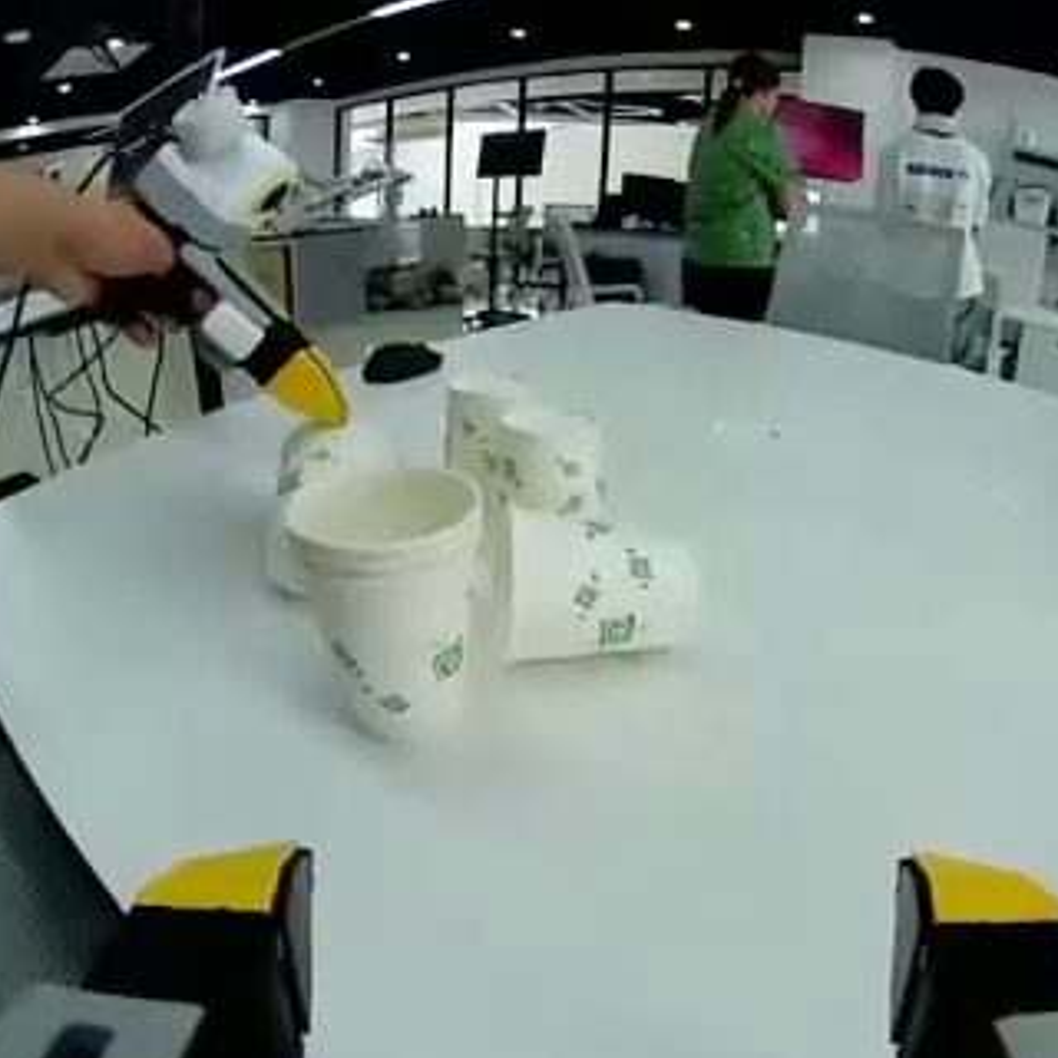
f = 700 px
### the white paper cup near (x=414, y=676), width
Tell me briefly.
Just about 59mm.

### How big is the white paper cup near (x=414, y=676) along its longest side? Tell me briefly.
I'd put the white paper cup near (x=414, y=676) at 106mm.

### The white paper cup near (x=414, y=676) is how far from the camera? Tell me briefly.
255mm or so.

